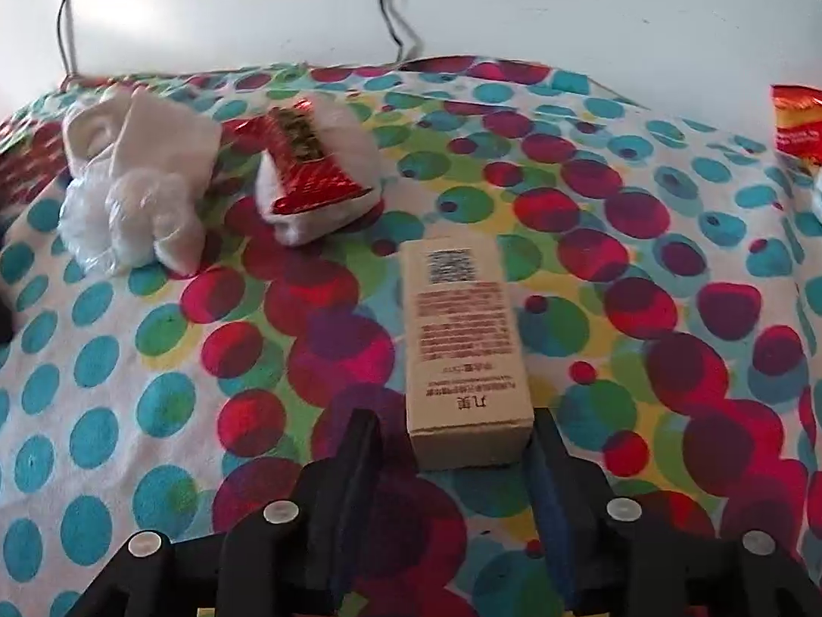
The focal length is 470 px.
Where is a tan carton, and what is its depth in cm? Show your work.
Position in the image: (459, 329)
Edges: (405, 351), (521, 342)
Apparent size = sqrt((521 - 405)^2 + (351 - 342)^2) = 116 px
Physical size: about 2.9 cm
Distance from the camera = focal length * physical size / apparent size = 470 * 2.9 / 116 = 11.8 cm
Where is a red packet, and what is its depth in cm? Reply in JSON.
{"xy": [811, 125], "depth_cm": 21.0}
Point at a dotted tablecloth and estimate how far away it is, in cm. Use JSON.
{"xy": [92, 427], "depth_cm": 12.7}
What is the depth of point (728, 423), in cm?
12.5
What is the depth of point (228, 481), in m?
0.119
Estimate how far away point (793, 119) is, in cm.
21.6
